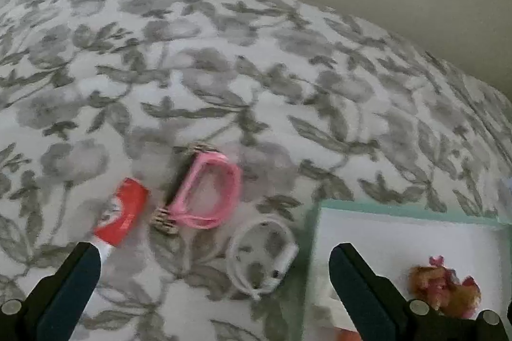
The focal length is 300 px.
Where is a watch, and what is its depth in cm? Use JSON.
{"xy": [264, 257], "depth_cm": 22.0}
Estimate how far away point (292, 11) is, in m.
0.353
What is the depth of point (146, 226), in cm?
22.6
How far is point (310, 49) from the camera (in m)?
0.321
